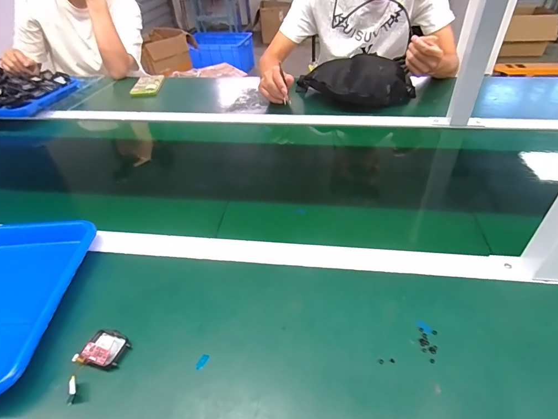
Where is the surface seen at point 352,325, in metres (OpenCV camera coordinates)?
(0.088, 0.136, 0.384)

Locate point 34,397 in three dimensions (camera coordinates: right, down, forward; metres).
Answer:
(-0.255, 0.197, 0.356)

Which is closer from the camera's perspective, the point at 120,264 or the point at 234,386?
the point at 234,386

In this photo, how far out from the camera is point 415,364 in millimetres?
347

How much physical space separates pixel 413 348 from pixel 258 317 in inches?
7.08

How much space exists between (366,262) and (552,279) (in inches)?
9.25

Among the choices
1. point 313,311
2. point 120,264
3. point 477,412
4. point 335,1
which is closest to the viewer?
point 477,412

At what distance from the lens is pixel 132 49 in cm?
110.5

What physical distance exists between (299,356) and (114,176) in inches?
49.30

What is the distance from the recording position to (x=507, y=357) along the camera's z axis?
0.34m

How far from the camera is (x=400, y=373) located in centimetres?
34.1

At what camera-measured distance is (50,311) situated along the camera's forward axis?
40.2cm

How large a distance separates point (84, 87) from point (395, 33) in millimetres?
944

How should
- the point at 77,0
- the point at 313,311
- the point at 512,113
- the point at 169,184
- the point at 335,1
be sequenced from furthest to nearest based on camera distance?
the point at 169,184 → the point at 77,0 → the point at 335,1 → the point at 512,113 → the point at 313,311

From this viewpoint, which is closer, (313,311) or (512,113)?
(313,311)

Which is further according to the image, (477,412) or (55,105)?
(55,105)

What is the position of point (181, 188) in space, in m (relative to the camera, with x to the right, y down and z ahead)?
(-0.426, -0.090, 1.470)

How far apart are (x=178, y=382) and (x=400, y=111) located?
31.52 inches

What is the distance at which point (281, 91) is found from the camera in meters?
0.79

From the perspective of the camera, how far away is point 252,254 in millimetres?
476

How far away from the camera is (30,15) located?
41.80 inches

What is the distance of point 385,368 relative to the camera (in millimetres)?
346

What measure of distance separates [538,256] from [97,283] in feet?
1.90
